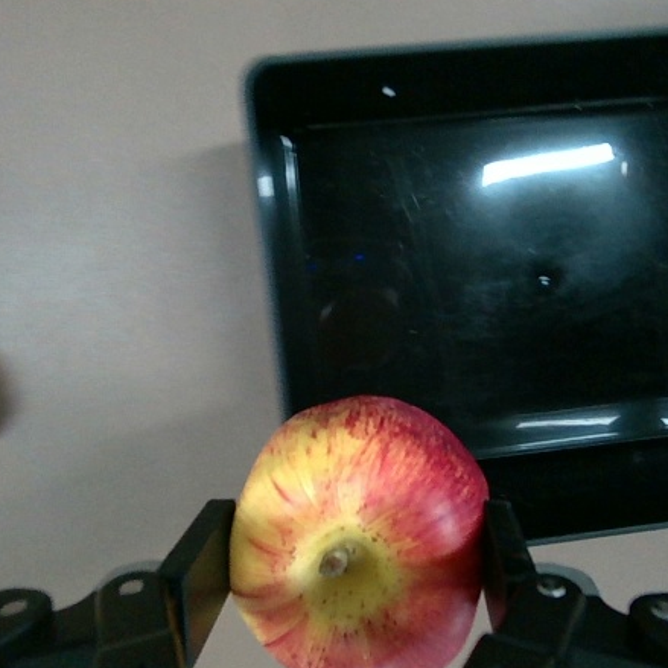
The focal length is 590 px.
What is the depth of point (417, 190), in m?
0.366
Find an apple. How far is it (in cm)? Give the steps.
Location: (361, 515)
Endpoints: (232, 530), (480, 549)
Apparent size = √((480 − 232)² + (549 − 530)²) = 249 px
True size ≈ 6.0 cm
Depth = focal length × true size ÷ apparent size = 590 × 6.0 ÷ 249 = 14.2 cm
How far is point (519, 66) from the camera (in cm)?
27.8
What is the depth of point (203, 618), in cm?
13.2
